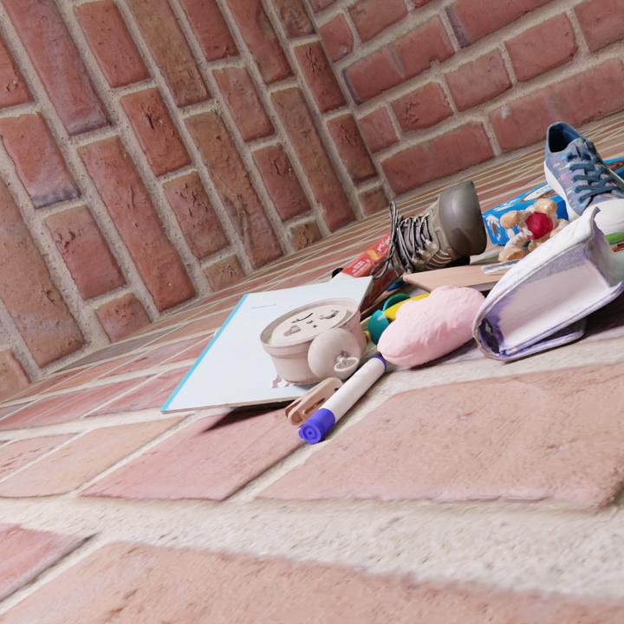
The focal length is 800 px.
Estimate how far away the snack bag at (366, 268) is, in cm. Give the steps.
Edges: (332, 275), (390, 235)
Physical size ≈ 9.9 cm
Size in the image = √((390 - 332)² + (275 - 235)²) = 70 px
Distance = focal length · physical size / size in the image = 800 · 9.9 / 70 = 113.1 cm
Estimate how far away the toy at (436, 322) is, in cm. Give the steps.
Edges: (376, 345), (483, 302)
Physical size ≈ 10.8 cm
Size in the image = √((483 - 376)² + (345 - 302)²) = 115 px
Distance = focal length · physical size / size in the image = 800 · 10.8 / 115 = 75.1 cm
